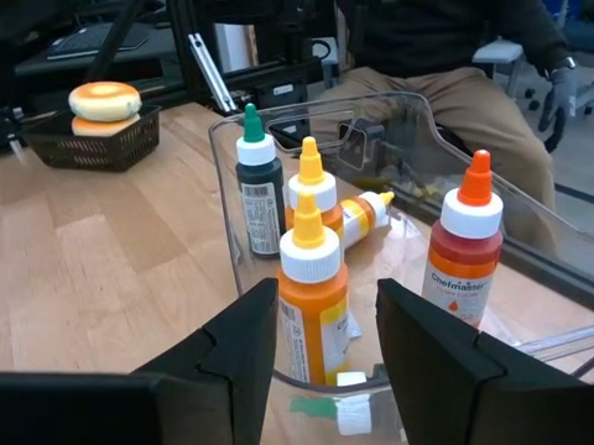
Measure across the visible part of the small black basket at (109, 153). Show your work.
Real span ~ 16.8 cm
Edges: (29, 145), (159, 137)
Apparent span = sqrt((159 - 29)**2 + (145 - 137)**2) = 130 px
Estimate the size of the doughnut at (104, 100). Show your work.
Real span ~ 8.4 cm
Edges: (69, 101), (140, 101)
Apparent span = 140 - 69 = 71 px
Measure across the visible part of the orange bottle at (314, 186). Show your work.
Real span ~ 2.8 cm
Edges: (287, 184), (335, 189)
Apparent span = sqrt((335 - 287)**2 + (189 - 184)**2) = 48 px
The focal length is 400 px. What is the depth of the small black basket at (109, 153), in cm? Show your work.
Distance = focal length * real span / apparent span = 400 * 16.8 / 130 = 51.7 cm
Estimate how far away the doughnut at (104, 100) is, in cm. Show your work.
Distance = focal length * real span / apparent span = 400 * 8.4 / 71 = 47.3 cm
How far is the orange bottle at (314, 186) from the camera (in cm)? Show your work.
Distance = focal length * real span / apparent span = 400 * 2.8 / 48 = 23.3 cm
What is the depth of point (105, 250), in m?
0.371
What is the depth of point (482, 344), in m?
0.069
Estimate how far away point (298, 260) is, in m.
0.177
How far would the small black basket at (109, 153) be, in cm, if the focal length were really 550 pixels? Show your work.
Distance = focal length * real span / apparent span = 550 * 16.8 / 130 = 71.1 cm
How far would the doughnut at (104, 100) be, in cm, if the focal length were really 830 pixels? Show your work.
Distance = focal length * real span / apparent span = 830 * 8.4 / 71 = 98.2 cm
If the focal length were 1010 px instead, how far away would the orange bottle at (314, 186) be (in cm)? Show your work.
Distance = focal length * real span / apparent span = 1010 * 2.8 / 48 = 58.9 cm
